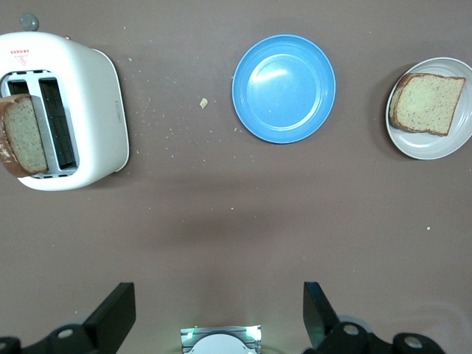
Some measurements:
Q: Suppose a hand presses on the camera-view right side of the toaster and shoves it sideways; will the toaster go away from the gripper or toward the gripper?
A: Away from the gripper.
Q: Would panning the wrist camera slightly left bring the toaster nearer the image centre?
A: Yes.
